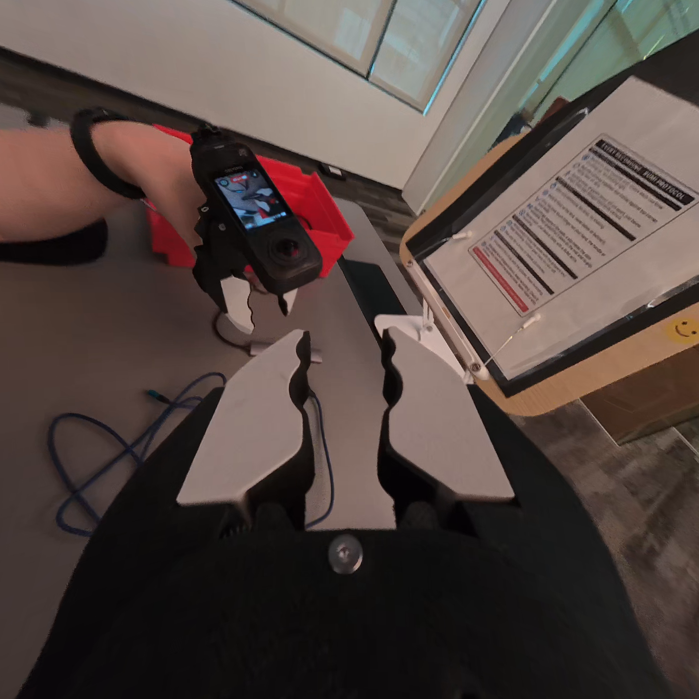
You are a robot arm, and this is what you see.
the wooden stand at column 542, row 395 observed depth:
0.33 m
the point at column 439, row 154 camera depth:
3.03 m
the point at column 555, row 6 distance from viewpoint:
2.34 m
d(the wooden stand at column 542, row 395, the point at column 363, row 127):
3.27 m
depth at the point at column 400, row 236:
2.75 m
farther item, the point at column 503, row 39 vs the point at column 81, row 78:
The point at column 503, row 39
Distance (the point at column 503, row 39, the point at column 400, row 236):
1.76 m
